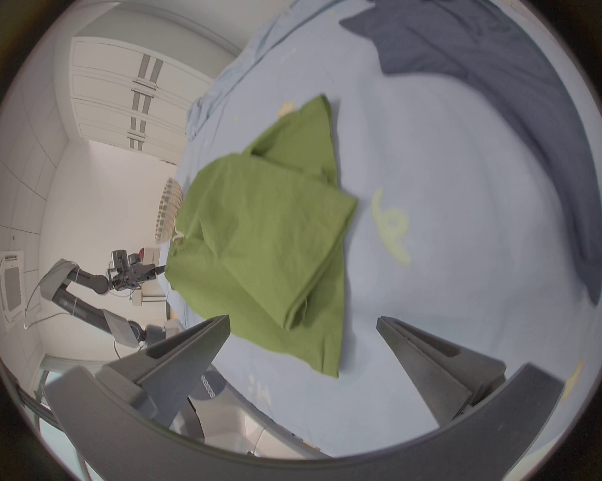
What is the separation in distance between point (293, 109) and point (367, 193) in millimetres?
178

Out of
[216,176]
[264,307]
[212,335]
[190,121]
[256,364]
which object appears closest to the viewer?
[212,335]

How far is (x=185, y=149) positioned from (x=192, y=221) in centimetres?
115.5

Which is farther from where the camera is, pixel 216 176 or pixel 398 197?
pixel 216 176

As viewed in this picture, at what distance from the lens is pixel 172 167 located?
1908 mm

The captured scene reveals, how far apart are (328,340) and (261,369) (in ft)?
0.383

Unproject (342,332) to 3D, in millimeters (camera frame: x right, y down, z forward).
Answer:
(30, 66, 106)

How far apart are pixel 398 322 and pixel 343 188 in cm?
10.3

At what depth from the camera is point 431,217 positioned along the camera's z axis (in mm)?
84

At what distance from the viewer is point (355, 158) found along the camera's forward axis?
4.84 inches

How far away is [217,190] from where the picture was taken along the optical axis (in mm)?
234

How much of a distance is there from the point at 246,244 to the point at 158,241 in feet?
1.858

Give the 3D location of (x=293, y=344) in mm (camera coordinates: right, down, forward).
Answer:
(-7, 92, 128)

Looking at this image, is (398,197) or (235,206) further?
(235,206)

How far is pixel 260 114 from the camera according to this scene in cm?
25.1

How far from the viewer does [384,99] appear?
109 millimetres

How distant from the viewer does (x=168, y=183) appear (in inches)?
18.77

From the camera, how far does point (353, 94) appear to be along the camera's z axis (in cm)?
13.1

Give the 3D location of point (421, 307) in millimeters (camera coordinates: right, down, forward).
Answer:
(74, 41, 81)

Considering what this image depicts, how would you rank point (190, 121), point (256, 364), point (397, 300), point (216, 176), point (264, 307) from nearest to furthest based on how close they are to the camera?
point (397, 300) → point (264, 307) → point (256, 364) → point (216, 176) → point (190, 121)

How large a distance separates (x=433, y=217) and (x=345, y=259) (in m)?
0.067

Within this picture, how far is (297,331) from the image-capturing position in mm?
128

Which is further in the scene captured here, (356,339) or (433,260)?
(356,339)
